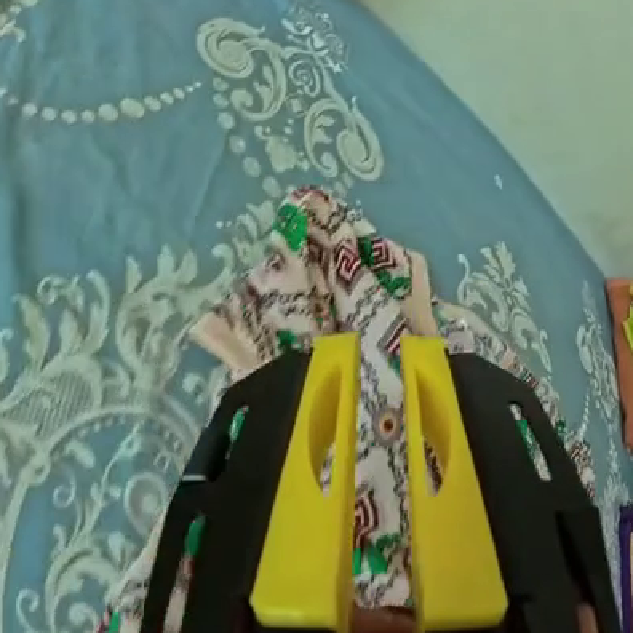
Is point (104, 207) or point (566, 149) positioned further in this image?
point (566, 149)

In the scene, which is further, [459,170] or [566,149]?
[566,149]

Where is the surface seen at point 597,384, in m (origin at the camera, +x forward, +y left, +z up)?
(0.712, -0.512, -0.118)

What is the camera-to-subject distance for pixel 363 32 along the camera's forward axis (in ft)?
1.80

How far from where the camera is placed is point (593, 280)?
34.86 inches

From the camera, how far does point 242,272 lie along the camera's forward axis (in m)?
0.31

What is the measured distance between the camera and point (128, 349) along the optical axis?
246 millimetres

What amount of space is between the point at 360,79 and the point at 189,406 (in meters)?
0.43

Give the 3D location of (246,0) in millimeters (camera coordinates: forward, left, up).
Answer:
(419, 83, 337)

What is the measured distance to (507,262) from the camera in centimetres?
59.0

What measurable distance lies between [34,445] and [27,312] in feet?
0.23

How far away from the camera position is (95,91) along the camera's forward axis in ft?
0.92

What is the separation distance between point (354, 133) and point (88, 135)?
276 mm

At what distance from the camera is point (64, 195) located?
249mm

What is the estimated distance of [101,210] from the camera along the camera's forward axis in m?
0.26

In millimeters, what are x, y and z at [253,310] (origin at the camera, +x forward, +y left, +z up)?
(302, 42, 4)

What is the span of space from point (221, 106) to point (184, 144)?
0.06 meters

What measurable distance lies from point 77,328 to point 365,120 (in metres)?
0.38

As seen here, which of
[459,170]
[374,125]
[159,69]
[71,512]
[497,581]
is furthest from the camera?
[459,170]

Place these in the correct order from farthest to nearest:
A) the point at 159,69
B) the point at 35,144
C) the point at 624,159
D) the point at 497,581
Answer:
the point at 624,159, the point at 159,69, the point at 35,144, the point at 497,581

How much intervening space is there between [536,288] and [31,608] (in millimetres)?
700

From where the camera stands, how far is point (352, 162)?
0.44 m

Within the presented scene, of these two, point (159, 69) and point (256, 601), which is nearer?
point (256, 601)
